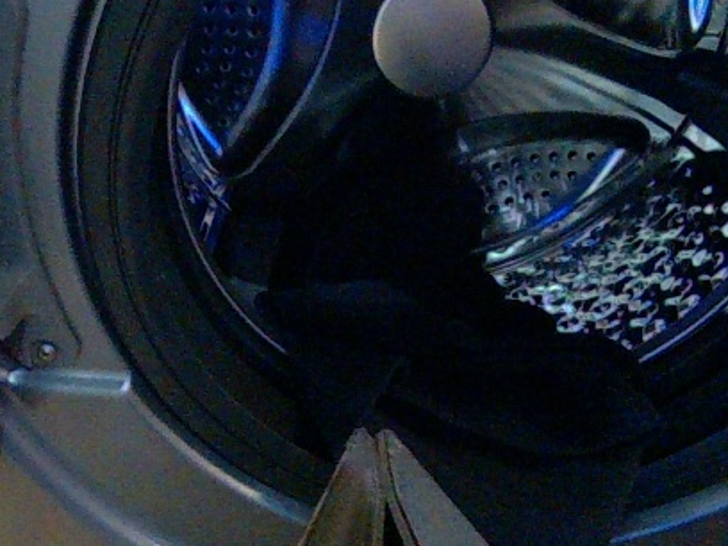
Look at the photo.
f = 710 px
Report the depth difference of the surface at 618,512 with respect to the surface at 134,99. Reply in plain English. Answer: 10 centimetres more distance.
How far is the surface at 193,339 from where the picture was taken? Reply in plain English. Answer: 32 centimetres from the camera.
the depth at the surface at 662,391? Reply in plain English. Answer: 41 centimetres, roughly.
